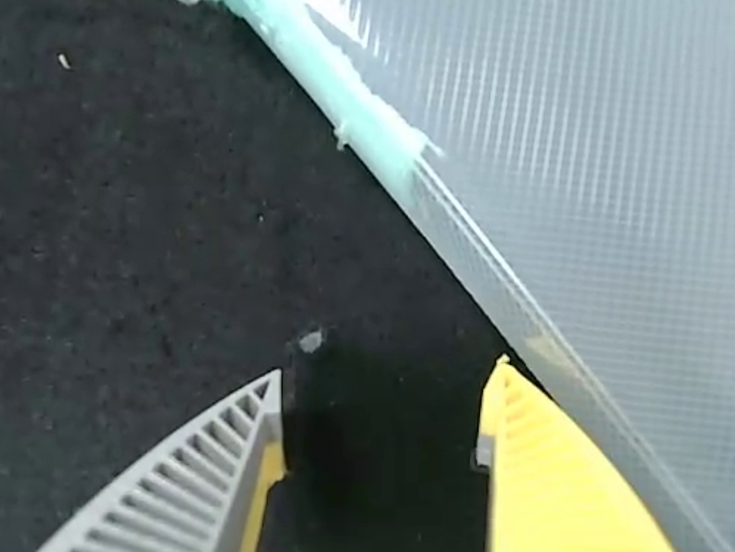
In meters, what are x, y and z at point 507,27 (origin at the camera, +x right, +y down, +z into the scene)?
(0.032, -0.056, 0.155)

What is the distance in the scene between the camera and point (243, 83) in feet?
0.493

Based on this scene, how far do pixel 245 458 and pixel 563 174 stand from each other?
9.3cm

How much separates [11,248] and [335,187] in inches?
2.96

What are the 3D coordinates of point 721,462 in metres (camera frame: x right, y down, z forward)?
(0.069, 0.037, 0.135)

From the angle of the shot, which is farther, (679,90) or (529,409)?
(679,90)

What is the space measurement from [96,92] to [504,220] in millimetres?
97

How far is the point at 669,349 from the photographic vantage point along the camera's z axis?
5.55 inches

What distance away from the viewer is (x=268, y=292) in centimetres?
14.6

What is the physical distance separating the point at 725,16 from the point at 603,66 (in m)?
0.031

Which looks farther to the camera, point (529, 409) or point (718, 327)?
point (718, 327)

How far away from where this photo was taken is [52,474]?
0.144 meters

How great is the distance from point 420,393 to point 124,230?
2.97 inches

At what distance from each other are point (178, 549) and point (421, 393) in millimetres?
69

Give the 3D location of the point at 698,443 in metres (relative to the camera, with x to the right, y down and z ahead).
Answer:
(0.065, 0.033, 0.136)

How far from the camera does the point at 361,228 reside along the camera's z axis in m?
0.144

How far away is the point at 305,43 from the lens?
143mm

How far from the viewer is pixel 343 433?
145mm

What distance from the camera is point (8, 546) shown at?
0.142 m

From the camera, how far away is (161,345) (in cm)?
14.7
